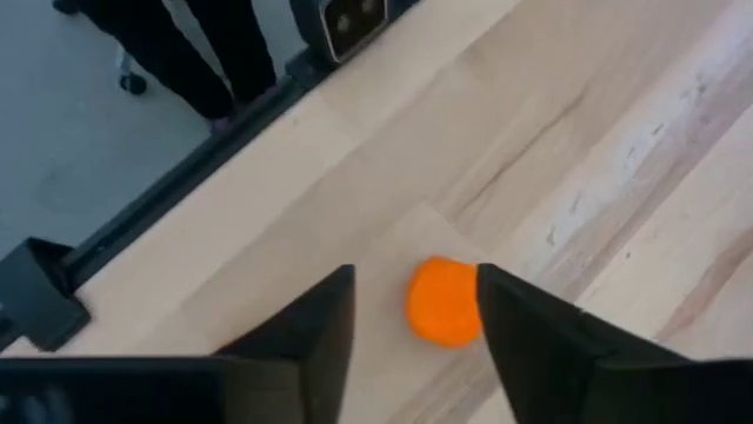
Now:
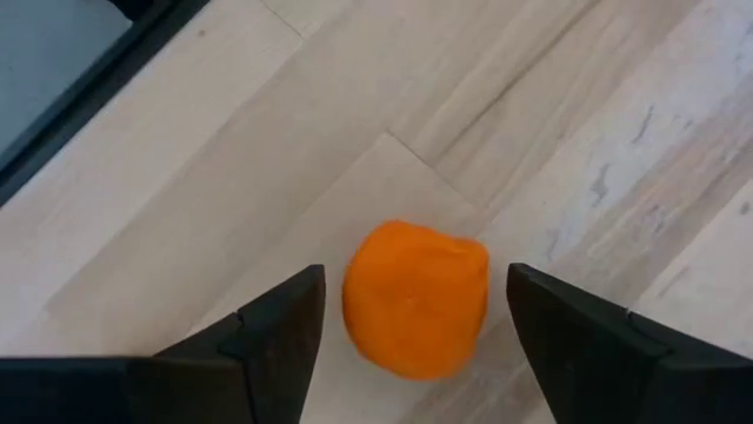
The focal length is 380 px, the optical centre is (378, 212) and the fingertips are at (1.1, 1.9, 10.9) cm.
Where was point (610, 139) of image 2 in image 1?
[557, 210]
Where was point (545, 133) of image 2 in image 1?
[521, 204]
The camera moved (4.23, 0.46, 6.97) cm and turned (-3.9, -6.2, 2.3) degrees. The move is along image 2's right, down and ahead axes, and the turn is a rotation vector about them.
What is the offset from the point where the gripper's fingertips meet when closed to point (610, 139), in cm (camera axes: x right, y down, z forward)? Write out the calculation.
Same point in image 1: (557, 210)
Lens distortion: small
Corrected for the turn = (557, 210) rotated by (3.9, 6.2, -2.3) degrees = (610, 175)
Disparity in y = 175 - 139 = 36 px
Pixels from centre = 175 - 212 = -37 px
Depth = (focal length * move down - pixels from centre * move ahead) / disparity = (380 * 0.46 - (-37) * 6.97) / 36 = (174.8 - (-257.89)) / 36 = 432.69 / 36 = 12.0 cm
Right of the camera = (x - centre x) * depth / focal length = (610 - 378) * 12.0 / 380 = 7.3 cm
Down from the camera = (y - centre y) * depth / focal length = (139 - 212) * 12.0 / 380 = -2.3 cm
Offset = (right, down, depth) - fingertips = (7.3, -2.3, 12.0) - (1.1, 1.9, 10.9) = (6.2, -4.2, 1.1) cm
Between the fingers? no
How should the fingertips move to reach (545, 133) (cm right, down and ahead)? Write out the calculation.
Same point in image 1: (521, 204)
Lens distortion: small
Corrected for the turn = (521, 204) rotated by (3.9, 6.2, -2.3) degrees = (570, 170)
Disparity in y = 170 - 133 = 37 px
Pixels from centre = 170 - 212 = -42 px
Depth = (focal length * move down - pixels from centre * move ahead) / disparity = (380 * 0.46 - (-42) * 6.97) / 37 = (174.8 - (-292.74)) / 37 = 467.54 / 37 = 12.6 cm
Right of the camera = (x - centre x) * depth / focal length = (545 - 378) * 12.6 / 380 = 5.5 cm
Down from the camera = (y - centre y) * depth / focal length = (133 - 212) * 12.6 / 380 = -2.6 cm
Offset = (right, down, depth) - fingertips = (5.5, -2.6, 12.6) - (1.1, 1.9, 10.9) = (4.4, -4.5, 1.7) cm
Between the fingers? no
